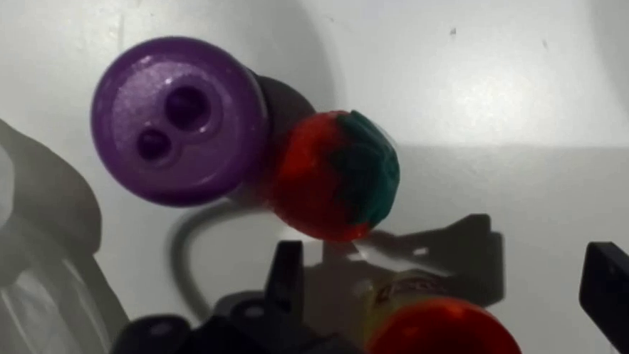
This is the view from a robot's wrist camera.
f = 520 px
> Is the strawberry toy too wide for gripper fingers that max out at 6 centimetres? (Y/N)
N
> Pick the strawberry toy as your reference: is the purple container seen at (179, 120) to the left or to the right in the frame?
left
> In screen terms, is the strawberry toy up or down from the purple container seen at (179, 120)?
down
